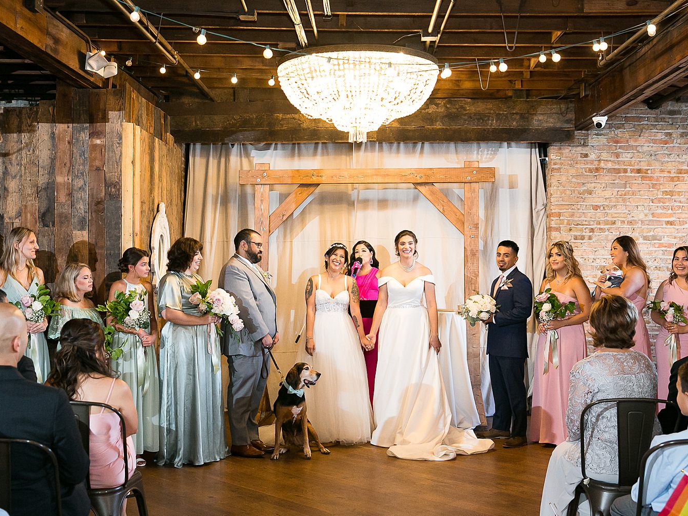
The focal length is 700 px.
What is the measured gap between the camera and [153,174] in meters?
6.92

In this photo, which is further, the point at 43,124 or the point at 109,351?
the point at 43,124

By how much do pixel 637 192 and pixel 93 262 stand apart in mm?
5714

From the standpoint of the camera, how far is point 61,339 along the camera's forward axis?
3.21m

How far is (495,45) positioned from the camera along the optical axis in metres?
5.74

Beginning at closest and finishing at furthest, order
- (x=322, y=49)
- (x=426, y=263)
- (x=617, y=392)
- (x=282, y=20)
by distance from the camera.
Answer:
(x=617, y=392) → (x=322, y=49) → (x=282, y=20) → (x=426, y=263)

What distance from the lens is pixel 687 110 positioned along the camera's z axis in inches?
305

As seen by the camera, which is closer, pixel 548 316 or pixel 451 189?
pixel 548 316

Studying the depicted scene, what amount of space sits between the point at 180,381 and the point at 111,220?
5.45 ft

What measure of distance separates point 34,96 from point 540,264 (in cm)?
574

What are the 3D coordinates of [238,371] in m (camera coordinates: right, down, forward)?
(-0.86, 0.92, 5.70)

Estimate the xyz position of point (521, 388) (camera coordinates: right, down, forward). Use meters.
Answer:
(1.54, 1.13, 6.10)

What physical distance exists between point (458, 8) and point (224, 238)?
4.13 metres

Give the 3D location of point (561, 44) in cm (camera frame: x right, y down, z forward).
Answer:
(176, -173, 569)

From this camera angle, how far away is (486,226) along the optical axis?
7974 mm

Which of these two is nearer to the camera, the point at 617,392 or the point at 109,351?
the point at 617,392

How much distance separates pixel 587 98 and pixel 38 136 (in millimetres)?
5340

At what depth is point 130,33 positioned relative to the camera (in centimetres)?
559

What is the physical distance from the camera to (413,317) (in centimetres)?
616

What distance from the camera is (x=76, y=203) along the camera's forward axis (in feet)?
19.9

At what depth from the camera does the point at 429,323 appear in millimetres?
6283

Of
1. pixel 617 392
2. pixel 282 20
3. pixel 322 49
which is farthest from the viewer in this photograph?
pixel 282 20

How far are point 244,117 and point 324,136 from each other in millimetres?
891
